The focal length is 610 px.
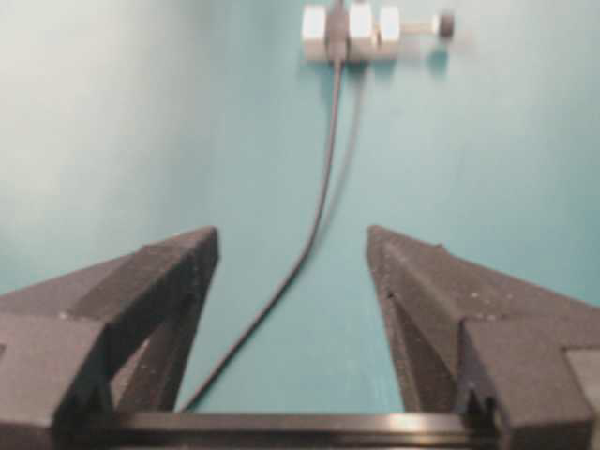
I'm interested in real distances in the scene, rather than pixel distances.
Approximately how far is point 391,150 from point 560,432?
13.17 inches

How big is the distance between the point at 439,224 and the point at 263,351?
0.407 ft

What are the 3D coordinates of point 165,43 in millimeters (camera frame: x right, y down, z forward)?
(-106, -155, 495)

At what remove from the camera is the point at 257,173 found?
39.9 cm

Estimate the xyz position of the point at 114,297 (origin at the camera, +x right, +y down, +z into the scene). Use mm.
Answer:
(-27, 10, 91)

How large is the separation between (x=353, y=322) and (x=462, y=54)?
0.738 feet

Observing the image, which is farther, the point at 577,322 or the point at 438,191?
the point at 438,191

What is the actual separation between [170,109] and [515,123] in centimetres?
24.2

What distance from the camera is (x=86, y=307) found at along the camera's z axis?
86 mm

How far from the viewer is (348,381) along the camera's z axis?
299 millimetres

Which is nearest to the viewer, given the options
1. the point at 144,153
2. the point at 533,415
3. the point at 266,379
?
the point at 533,415

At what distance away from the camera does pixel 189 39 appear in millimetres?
494

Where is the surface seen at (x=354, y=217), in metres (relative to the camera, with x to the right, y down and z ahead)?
(0.035, -0.010, 0.361)

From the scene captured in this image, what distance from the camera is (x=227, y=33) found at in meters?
0.492

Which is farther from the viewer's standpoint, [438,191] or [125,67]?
[125,67]

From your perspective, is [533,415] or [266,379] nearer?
[533,415]

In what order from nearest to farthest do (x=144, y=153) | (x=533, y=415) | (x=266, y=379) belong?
(x=533, y=415), (x=266, y=379), (x=144, y=153)

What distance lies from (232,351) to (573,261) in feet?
0.605

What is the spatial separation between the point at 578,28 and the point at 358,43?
0.506ft

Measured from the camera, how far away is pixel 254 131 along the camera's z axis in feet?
1.389

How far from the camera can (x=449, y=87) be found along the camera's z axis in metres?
0.415

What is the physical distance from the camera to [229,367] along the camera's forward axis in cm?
31.2

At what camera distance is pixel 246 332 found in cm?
31.9
